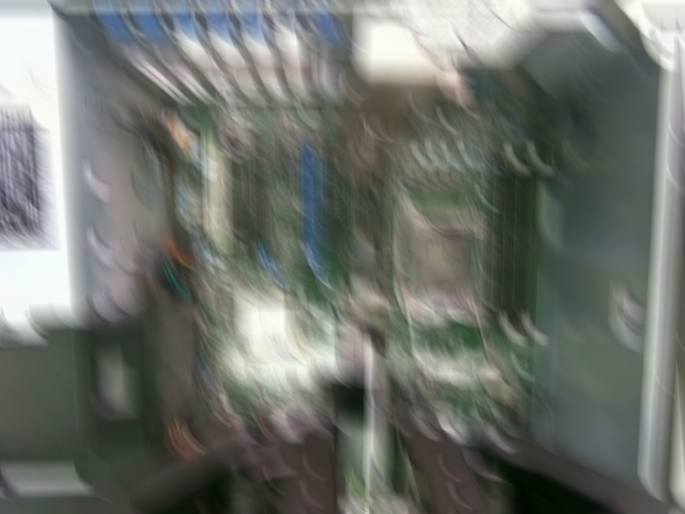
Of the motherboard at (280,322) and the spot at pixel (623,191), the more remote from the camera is the motherboard at (280,322).
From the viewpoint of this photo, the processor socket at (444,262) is thirty-eight centimetres away.
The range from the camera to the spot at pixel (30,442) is twenty-three centimetres.
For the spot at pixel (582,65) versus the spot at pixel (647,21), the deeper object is the spot at pixel (582,65).
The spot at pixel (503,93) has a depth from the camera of thirty-seven centimetres.
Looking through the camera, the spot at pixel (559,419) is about thirty-five centimetres away.
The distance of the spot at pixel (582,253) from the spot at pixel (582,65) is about thirteen centimetres.
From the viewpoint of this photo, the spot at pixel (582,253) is thirty-two centimetres away.
